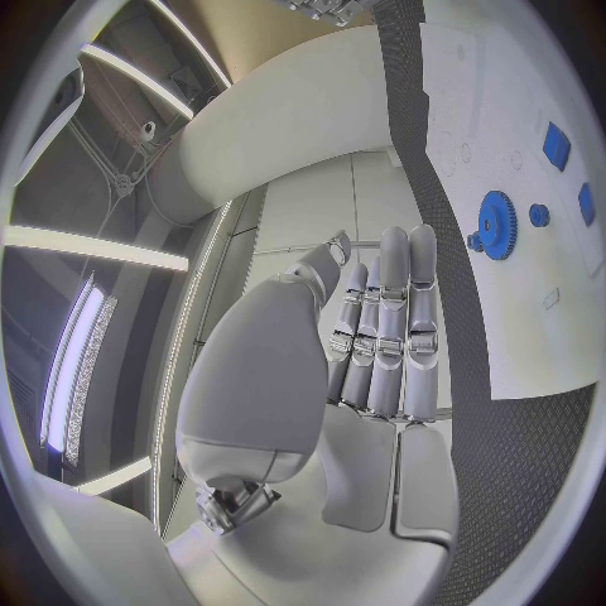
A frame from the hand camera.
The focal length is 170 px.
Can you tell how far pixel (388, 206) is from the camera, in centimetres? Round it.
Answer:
117 cm
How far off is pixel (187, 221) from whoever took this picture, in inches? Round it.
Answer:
65 in
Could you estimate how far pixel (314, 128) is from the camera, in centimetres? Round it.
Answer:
106 cm
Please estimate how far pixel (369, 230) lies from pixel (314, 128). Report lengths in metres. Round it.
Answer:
0.77 m
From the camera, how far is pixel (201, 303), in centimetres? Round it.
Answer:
153 cm
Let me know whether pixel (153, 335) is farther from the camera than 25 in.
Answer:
Yes
